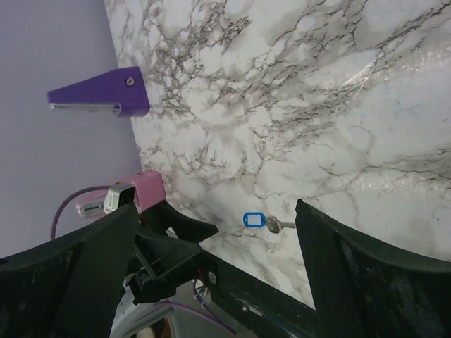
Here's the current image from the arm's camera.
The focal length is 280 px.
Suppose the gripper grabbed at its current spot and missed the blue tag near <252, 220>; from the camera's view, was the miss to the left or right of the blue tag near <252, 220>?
Left
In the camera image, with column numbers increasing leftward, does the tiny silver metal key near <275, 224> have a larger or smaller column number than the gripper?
Smaller
